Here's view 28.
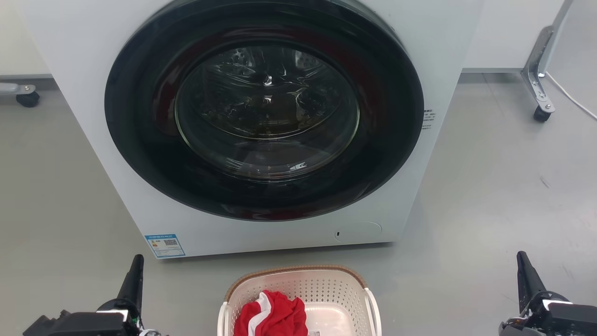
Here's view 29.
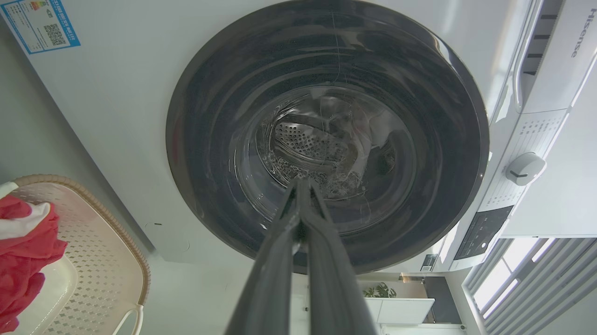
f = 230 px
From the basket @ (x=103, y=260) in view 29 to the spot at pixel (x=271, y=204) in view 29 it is 0.322 m.
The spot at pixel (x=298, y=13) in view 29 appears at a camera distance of 0.251 m.
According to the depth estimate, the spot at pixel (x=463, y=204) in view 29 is 0.347 m from the camera.
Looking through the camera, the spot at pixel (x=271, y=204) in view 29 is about 0.481 m away.
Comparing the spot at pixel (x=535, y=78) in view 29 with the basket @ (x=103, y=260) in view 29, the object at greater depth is the basket @ (x=103, y=260) in view 29.
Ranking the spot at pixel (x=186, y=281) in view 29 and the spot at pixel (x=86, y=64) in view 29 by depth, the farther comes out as the spot at pixel (x=186, y=281) in view 29.
